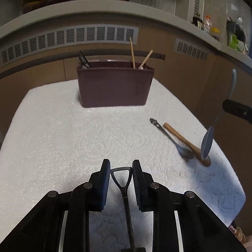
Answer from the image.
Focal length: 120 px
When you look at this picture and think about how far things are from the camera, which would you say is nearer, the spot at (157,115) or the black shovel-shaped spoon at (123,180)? black shovel-shaped spoon at (123,180)
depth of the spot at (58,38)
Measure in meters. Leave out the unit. 0.291
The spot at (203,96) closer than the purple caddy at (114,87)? no
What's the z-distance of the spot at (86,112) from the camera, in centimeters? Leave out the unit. 27.9
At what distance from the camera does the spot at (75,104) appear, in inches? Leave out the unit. 11.8
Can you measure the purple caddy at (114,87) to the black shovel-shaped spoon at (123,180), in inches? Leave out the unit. 8.0
